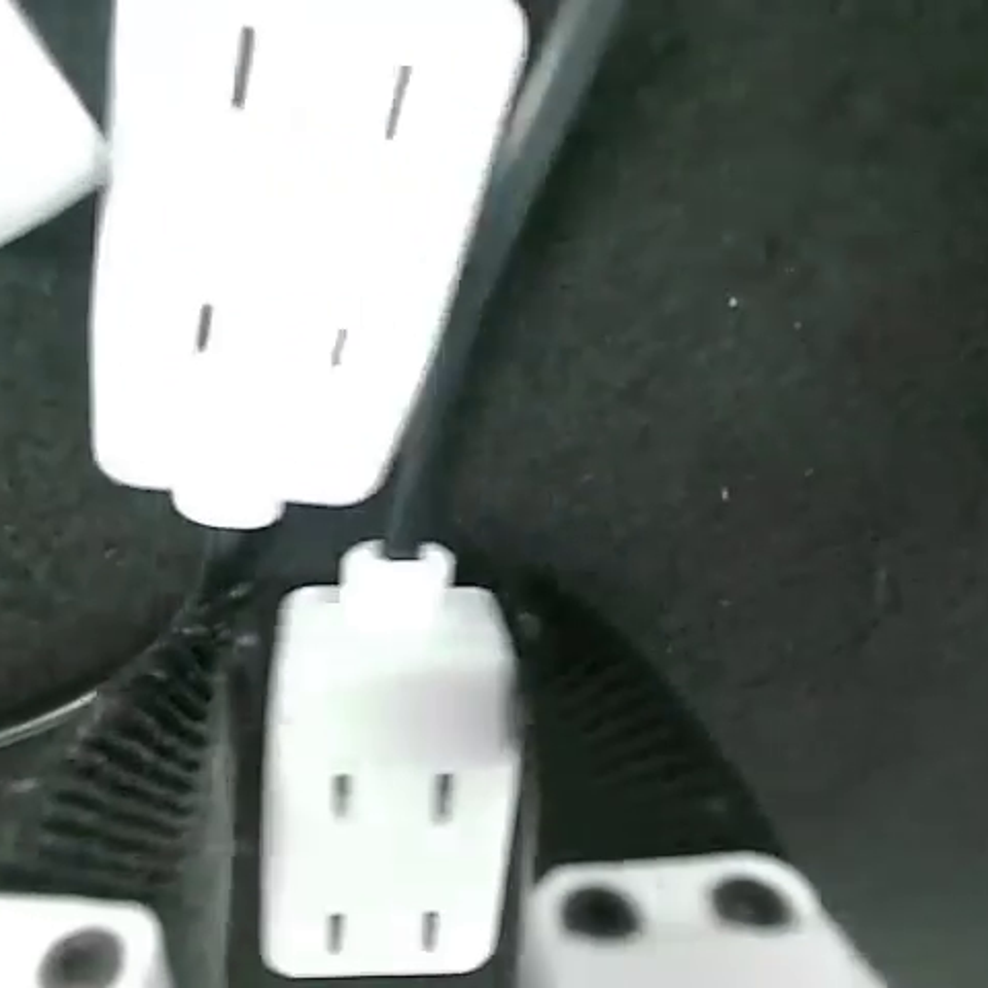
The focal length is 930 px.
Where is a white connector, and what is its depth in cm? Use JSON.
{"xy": [305, 145], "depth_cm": 8.4}
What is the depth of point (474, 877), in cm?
11.9
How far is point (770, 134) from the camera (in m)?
0.103
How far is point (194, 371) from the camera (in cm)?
9.4
